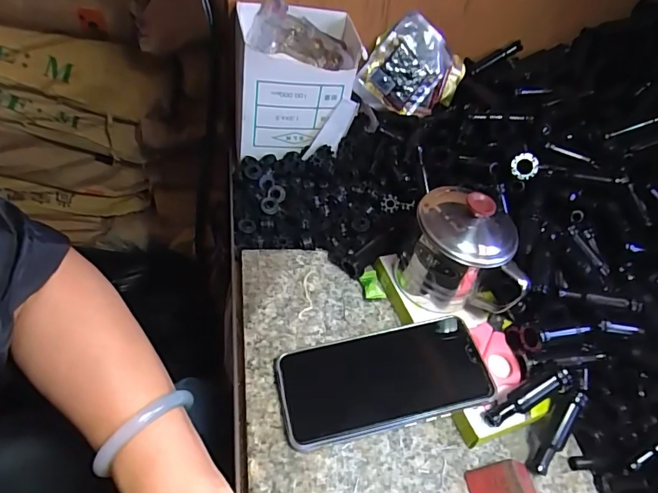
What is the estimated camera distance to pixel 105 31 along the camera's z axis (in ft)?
2.846

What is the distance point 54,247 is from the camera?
31.1cm

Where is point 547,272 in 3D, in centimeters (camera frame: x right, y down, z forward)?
(18.9, 2.2, 39.4)

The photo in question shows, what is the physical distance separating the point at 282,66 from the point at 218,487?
0.364 metres

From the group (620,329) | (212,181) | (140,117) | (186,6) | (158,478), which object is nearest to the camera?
(158,478)

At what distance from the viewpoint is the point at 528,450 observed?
35.7 cm

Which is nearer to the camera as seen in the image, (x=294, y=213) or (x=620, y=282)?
(x=620, y=282)

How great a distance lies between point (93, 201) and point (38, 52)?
1.406ft

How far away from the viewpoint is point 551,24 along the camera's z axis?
578mm

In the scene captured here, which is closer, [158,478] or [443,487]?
[158,478]

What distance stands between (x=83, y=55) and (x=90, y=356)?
2.763 feet

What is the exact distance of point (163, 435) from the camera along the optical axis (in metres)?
0.281

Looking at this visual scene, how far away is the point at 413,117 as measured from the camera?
1.767ft

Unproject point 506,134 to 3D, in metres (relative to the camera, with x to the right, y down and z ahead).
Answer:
(0.182, -0.115, 0.466)

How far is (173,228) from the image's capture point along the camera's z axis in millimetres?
1297

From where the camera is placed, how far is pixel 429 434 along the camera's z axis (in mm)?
347

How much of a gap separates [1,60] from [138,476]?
0.959 m

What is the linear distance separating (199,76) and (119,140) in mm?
284

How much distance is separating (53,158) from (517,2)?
1103mm

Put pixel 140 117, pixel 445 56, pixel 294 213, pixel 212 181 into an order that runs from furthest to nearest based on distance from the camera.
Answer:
pixel 212 181 → pixel 140 117 → pixel 445 56 → pixel 294 213

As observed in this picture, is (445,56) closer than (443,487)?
No

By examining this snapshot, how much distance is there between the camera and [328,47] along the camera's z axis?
497 millimetres

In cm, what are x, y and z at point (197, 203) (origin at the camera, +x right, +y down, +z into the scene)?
(-36.1, -11.7, 125.1)
